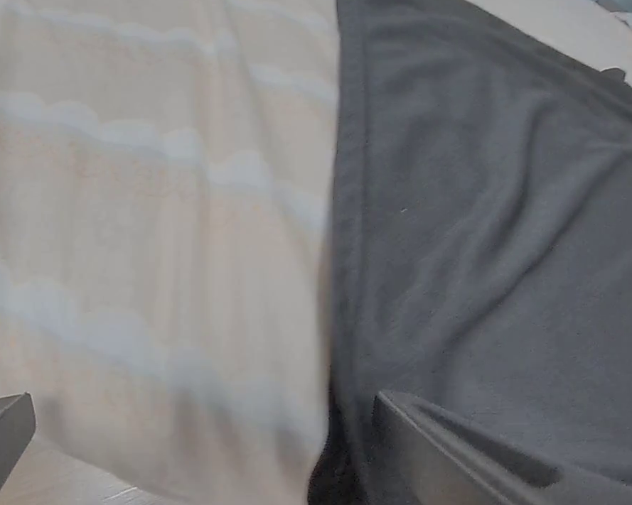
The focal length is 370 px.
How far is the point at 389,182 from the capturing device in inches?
6.67

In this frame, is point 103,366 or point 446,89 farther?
point 446,89

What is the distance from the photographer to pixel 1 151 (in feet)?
0.347

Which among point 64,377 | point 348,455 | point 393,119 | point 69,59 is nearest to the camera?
point 64,377

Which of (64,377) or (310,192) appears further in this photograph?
(310,192)

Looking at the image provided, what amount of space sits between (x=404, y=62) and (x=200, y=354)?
21.0 centimetres

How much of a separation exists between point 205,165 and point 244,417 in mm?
94

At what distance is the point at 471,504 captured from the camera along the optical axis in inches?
2.50

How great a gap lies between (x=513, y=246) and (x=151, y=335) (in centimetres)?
16.2

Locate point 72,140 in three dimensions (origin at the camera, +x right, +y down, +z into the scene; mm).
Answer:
(-95, -45, 121)

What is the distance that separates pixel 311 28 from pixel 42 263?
20.9 cm

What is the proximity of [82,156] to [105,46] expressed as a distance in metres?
0.079

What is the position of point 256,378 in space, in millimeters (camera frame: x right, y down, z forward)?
(-18, 41, 115)

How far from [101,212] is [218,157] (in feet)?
0.173

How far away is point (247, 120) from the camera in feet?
0.517

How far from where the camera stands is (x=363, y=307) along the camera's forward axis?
0.139 metres

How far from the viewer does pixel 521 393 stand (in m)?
0.142

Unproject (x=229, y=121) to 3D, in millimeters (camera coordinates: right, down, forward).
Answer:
(-36, -58, 154)

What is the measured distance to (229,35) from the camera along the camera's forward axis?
0.182m

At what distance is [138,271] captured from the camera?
0.112m

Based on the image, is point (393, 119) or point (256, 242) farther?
point (393, 119)

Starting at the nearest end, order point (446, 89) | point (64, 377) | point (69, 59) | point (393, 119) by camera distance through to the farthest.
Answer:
point (64, 377) → point (69, 59) → point (393, 119) → point (446, 89)

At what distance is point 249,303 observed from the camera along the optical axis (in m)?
0.123
